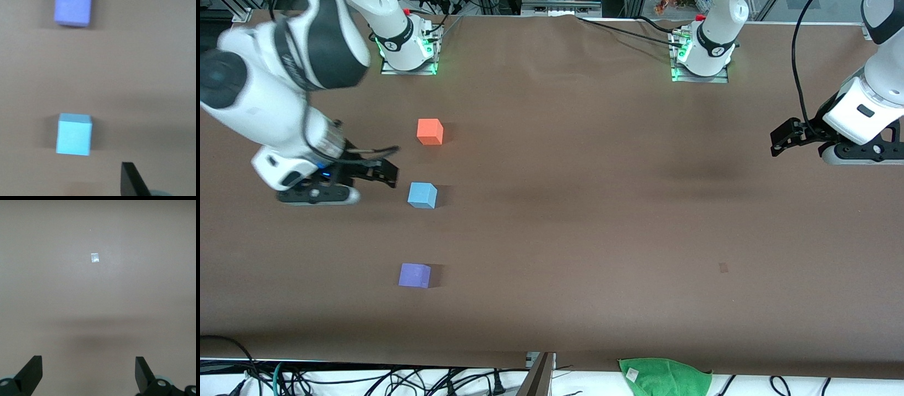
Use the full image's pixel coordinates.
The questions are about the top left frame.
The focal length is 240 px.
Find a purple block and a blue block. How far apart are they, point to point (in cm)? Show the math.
Purple block: at (72, 5), depth ≈ 41.0 cm
Blue block: at (73, 135), depth ≈ 43.1 cm
Difference across the image ≈ 22.6 cm
Depth difference = 43.1 - 41.0 = 2.1 cm
Distance = √(difference across the image² + depth difference²) = √(22.6² + 2.1²) = 22.7 cm
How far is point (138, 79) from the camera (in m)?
0.476
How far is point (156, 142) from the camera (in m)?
0.491
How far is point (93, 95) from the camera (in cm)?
48.3
